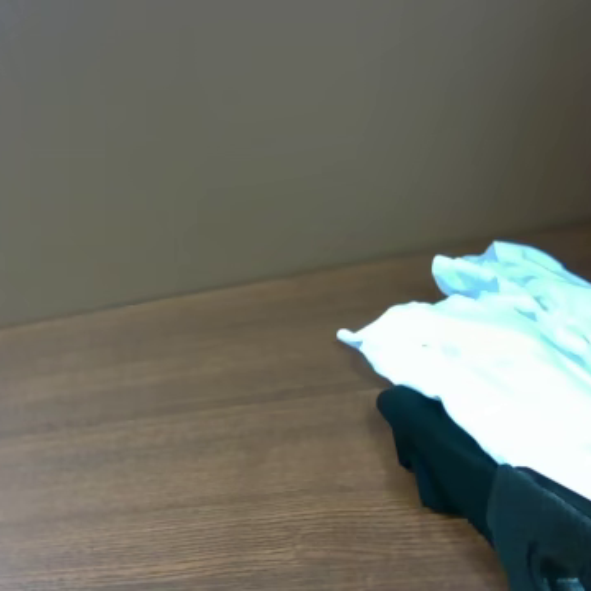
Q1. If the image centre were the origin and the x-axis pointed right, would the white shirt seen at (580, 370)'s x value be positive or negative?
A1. positive

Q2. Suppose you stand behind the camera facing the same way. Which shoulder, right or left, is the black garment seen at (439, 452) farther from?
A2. left

